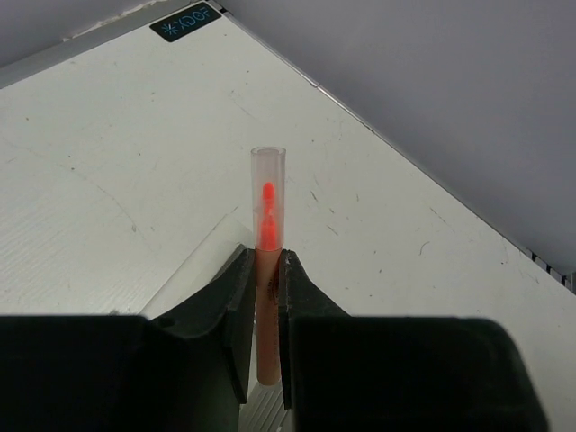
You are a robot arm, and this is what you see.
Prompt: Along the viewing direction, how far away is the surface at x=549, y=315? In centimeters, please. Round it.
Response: about 47 cm

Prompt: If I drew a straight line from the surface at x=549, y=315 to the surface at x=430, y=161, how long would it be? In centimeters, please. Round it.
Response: about 27 cm

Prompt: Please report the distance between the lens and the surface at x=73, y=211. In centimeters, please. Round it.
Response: about 29 cm

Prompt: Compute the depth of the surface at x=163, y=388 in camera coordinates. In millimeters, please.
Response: about 46 mm

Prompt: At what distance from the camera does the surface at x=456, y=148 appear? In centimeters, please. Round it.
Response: about 52 cm

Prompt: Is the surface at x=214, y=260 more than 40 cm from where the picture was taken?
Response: no

